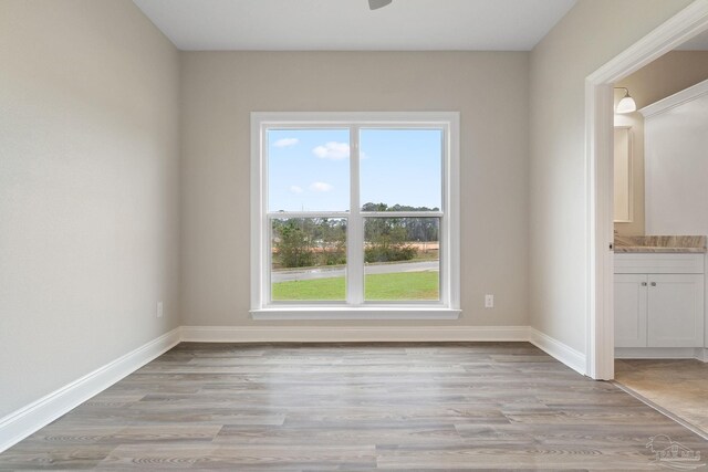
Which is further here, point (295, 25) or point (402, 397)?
point (295, 25)

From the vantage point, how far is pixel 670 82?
12.9 feet

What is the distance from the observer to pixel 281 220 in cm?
406

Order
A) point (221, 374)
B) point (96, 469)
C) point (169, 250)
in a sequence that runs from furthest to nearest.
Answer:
point (169, 250), point (221, 374), point (96, 469)

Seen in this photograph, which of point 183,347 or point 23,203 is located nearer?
point 23,203

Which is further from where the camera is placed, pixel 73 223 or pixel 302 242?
pixel 302 242

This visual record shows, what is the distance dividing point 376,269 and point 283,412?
6.35 ft

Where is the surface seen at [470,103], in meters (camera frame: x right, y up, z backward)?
(1.10, 1.25, -3.92)

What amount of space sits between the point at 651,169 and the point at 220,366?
4.16 m

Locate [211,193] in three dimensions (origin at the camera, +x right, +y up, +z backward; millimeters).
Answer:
(-1334, 394, -3910)

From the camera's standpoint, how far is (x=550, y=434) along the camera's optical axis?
6.88ft

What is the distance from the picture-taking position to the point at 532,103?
3.86 meters

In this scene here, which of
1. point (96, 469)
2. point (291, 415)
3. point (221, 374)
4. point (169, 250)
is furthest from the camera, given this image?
point (169, 250)

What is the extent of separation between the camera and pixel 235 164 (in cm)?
391

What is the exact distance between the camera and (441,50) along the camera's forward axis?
12.8ft

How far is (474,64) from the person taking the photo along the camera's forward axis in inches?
154

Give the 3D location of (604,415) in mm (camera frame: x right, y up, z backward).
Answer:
(1396, -999, -2322)

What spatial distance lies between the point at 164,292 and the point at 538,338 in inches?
132

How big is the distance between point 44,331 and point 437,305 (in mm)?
3083

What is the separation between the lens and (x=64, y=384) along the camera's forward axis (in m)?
2.39

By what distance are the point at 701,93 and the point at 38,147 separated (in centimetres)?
468

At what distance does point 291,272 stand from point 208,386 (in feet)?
4.85

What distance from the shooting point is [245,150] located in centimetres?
391
